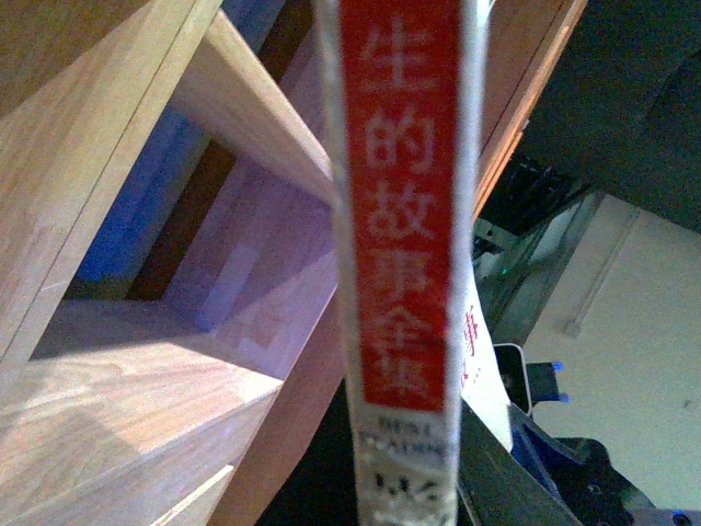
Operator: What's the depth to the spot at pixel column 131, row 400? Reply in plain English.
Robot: The camera is separated from the spot at pixel column 131, row 400 by 46.7 centimeters.
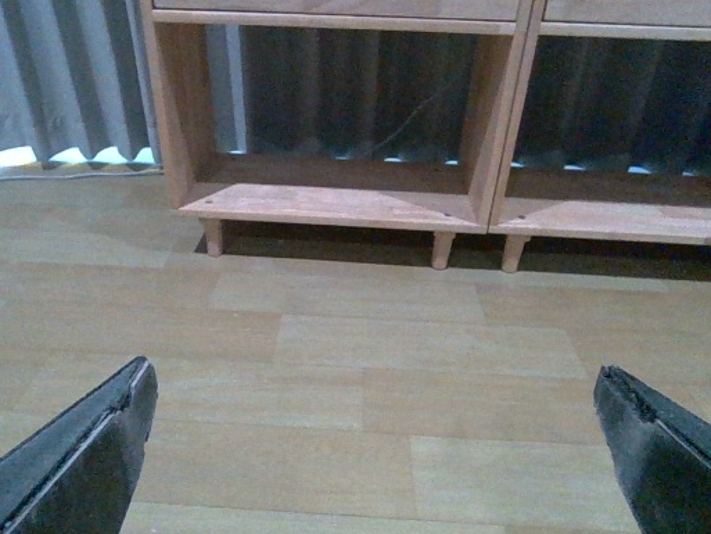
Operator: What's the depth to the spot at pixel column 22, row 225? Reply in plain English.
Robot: The camera is separated from the spot at pixel column 22, row 225 by 118.4 centimeters.
